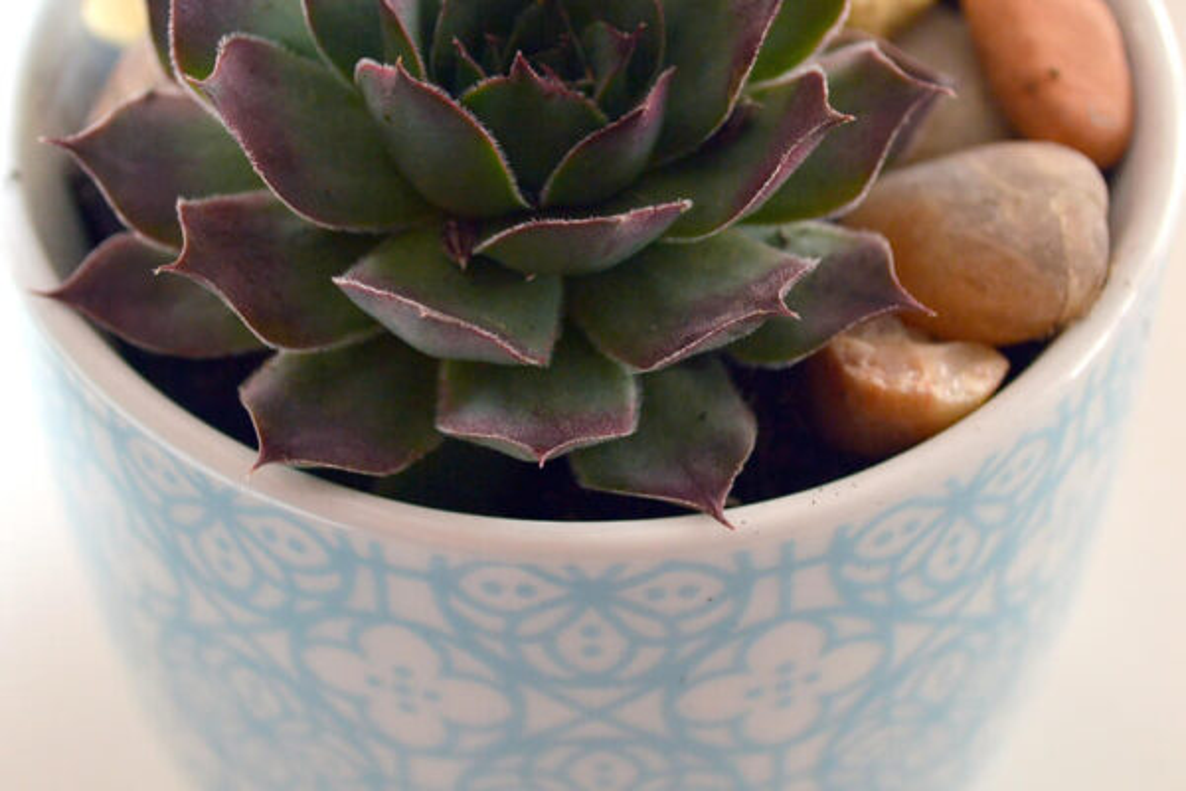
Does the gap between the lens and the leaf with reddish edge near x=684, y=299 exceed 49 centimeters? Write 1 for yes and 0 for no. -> 0
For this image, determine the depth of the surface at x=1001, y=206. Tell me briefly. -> Roughly 22.1 centimeters from the viewpoint.
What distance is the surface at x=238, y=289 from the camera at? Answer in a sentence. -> I'd say 19.7 centimeters.
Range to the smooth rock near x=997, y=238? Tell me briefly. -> 22.0 centimeters, roughly.
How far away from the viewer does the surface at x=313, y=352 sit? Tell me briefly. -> 20.1 centimeters.
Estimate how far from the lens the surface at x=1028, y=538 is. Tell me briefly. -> Approximately 20.8 centimeters.
